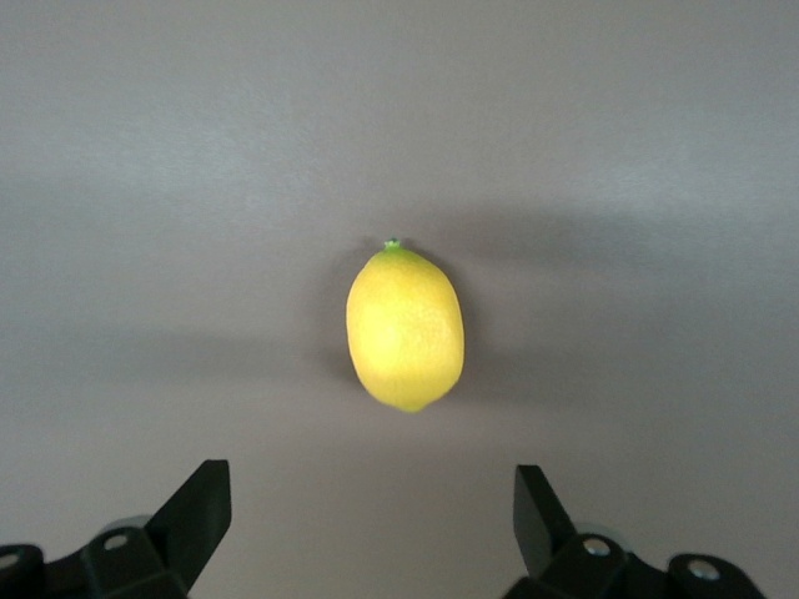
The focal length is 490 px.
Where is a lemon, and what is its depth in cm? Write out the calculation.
Pixel: (403, 328)
Opposite edges: (405, 248), (405, 411)
Size in the image = 411 - 248 = 163 px
True size ≈ 8.8 cm
Depth = focal length · true size / size in the image = 490 · 8.8 / 163 = 26.5 cm
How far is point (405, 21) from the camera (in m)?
0.257
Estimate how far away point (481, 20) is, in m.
0.258
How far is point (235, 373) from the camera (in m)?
0.296
